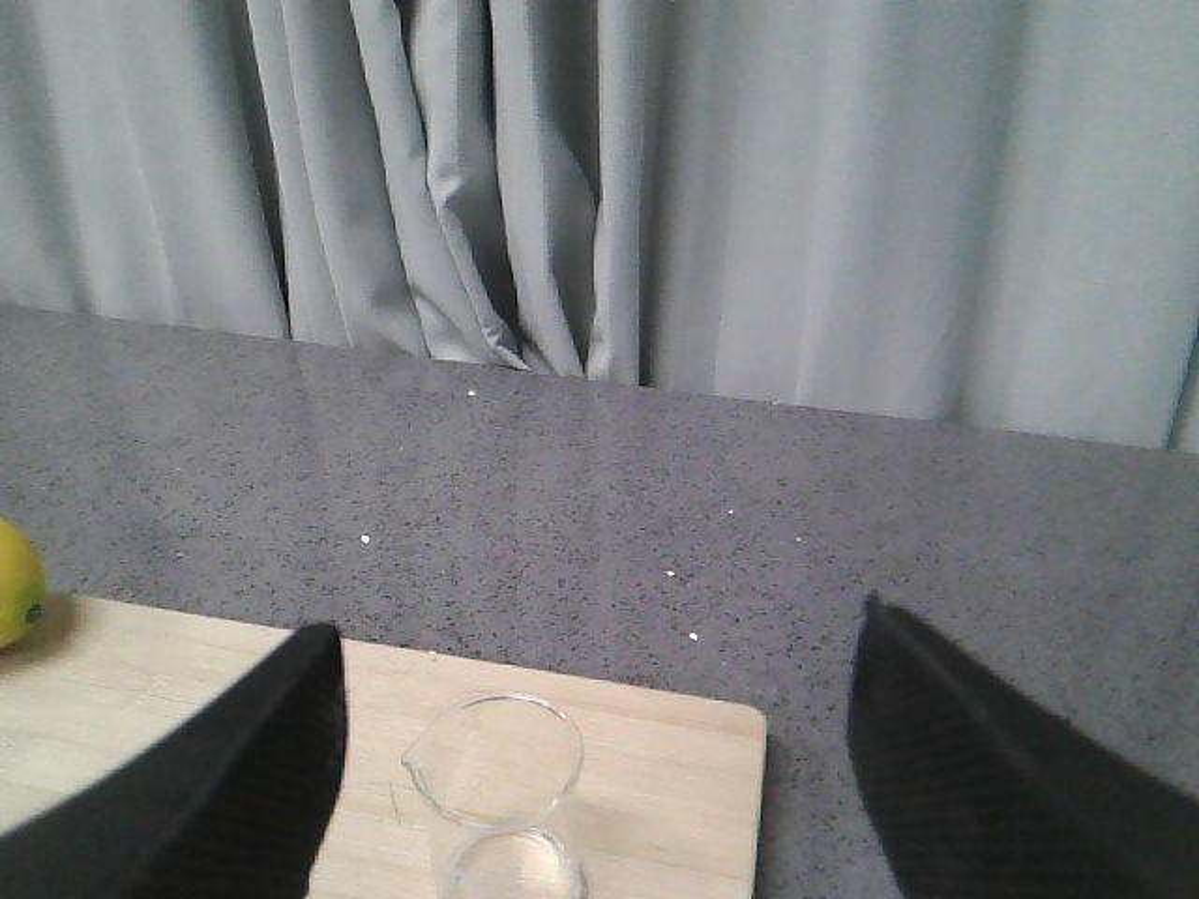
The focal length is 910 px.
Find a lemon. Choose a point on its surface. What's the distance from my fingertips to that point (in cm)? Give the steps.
Where the fingertips would meet: at (611, 678), depth ≈ 11.7 cm
Lemon: at (23, 579), depth ≈ 37.3 cm
Ahead = object depth - fingertip depth = 37.3 - 11.7 = 25.6 cm
Right of the fingertips ≈ -23.6 cm
Down from the fingertips ≈ 2.9 cm
Straight-line distance = √(ahead² + right² + down²) = √(25.6² + (-23.6)² + 2.9²) = 34.9 cm
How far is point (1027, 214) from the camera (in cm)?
57.1
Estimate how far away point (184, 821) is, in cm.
7.3
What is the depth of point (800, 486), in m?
0.549
